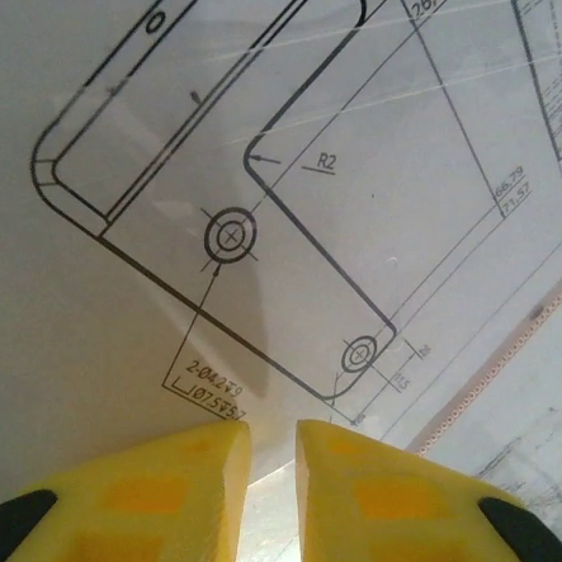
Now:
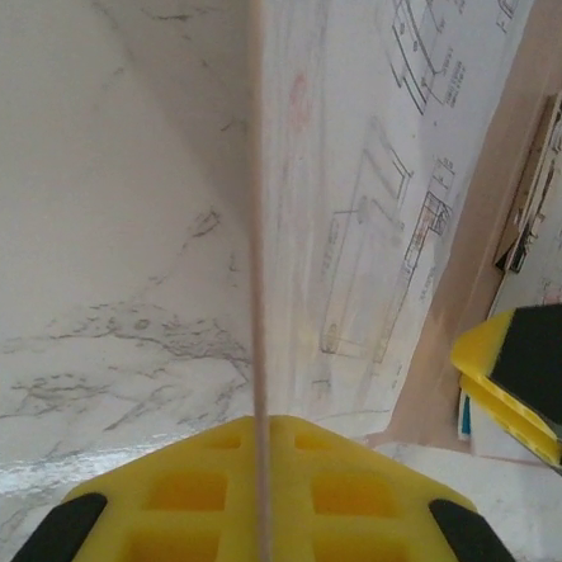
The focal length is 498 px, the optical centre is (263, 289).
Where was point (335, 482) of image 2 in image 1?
on the gripper
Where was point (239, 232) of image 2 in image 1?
out of view
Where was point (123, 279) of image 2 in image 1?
out of view
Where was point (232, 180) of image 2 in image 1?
out of view
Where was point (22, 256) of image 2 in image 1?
out of view
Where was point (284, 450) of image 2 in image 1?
on the gripper
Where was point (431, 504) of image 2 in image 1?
on the gripper
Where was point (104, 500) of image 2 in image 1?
on the gripper
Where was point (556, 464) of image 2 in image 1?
out of view
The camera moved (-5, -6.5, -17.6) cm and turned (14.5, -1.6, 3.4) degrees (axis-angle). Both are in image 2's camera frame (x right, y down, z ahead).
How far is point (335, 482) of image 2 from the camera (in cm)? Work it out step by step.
Match in image 1: it moves with the camera, so can't triangulate
Depth by eye: about 7.1 cm
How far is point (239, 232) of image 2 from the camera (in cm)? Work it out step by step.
Match in image 1: out of view, so can't triangulate
Depth by eye: about 19.3 cm
